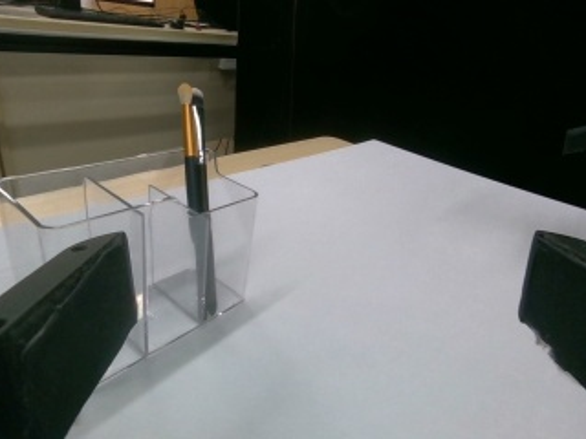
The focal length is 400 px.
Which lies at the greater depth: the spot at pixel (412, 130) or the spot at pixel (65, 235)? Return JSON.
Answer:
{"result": "spot at pixel (412, 130)"}
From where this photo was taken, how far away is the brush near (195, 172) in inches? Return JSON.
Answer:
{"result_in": 10.3}
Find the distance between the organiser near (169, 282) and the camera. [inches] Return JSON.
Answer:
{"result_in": 8.7}
